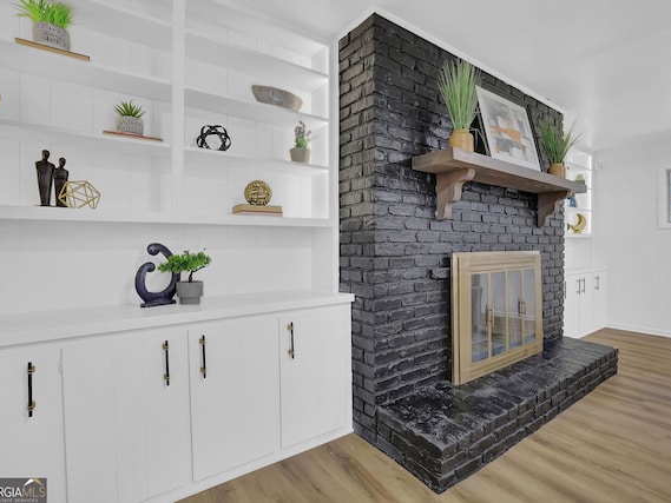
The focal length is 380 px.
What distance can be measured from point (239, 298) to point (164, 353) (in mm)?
531

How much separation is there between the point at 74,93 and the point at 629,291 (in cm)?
596

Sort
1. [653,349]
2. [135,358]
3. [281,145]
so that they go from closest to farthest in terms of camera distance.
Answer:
1. [135,358]
2. [281,145]
3. [653,349]

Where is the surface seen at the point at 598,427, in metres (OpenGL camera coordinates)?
(1.61, -1.08, -2.27)

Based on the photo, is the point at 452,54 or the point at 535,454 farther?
the point at 452,54

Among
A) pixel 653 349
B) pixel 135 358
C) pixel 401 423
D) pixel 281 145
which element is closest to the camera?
pixel 135 358

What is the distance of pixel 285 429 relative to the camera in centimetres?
203

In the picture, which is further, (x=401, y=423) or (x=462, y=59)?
(x=462, y=59)

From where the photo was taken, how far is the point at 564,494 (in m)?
1.68

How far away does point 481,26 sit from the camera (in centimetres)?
228

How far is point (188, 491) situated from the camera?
1747 mm

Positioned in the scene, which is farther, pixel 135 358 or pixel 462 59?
pixel 462 59

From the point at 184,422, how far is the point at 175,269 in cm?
71

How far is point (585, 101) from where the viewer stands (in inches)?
133

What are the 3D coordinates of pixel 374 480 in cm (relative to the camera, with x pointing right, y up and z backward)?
(19, -111, -184)

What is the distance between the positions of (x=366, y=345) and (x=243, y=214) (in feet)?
3.36

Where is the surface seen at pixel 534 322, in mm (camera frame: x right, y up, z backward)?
(1609, -571, -3016)

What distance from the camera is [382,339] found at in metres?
2.19

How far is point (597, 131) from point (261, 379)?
448 cm

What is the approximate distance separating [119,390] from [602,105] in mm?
4304

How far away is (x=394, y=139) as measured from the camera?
2.23m

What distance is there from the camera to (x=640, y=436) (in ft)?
7.10

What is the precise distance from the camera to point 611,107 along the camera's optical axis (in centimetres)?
350
